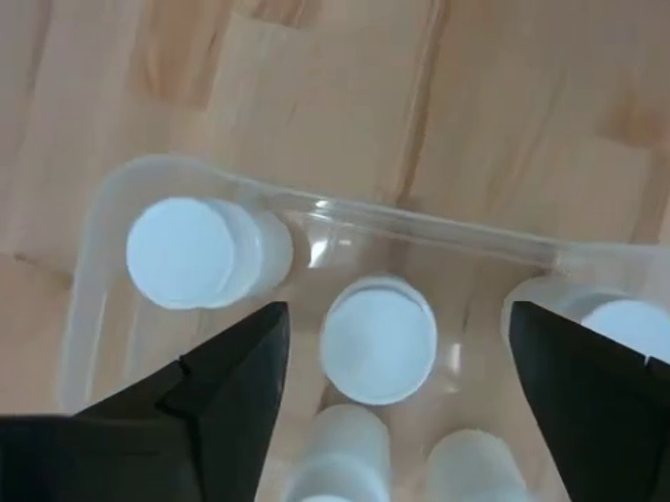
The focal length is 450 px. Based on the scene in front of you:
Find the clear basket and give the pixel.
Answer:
[454,239]

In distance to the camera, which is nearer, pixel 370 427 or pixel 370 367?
pixel 370 367

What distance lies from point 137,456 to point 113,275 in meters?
0.203

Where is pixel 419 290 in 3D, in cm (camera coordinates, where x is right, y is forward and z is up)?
(4.0, 21.1, -1.9)

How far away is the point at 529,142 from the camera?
0.204 m

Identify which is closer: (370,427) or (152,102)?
(370,427)

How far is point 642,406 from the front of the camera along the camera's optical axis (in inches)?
2.54

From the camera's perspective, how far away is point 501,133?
8.08 inches

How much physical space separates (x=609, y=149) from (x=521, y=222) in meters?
0.052

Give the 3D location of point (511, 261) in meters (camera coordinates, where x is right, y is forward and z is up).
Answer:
(0.082, 0.205, -0.005)

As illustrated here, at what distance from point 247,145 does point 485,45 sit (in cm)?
12.1

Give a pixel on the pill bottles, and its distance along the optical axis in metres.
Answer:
(377,342), 0.140 metres

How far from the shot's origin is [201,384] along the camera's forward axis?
67 millimetres

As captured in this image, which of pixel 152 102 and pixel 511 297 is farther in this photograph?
pixel 152 102

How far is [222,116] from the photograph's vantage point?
221 millimetres

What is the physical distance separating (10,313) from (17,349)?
0.73 inches

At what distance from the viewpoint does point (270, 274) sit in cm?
18.4

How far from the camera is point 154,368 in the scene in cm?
22.8

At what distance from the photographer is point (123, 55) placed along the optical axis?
0.227m
